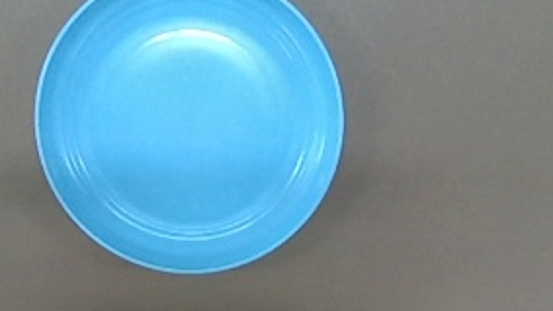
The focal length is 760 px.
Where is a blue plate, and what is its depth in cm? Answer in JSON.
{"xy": [192, 92], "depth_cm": 49.6}
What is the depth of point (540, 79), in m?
0.503
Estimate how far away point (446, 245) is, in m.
0.540
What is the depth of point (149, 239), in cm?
51.8
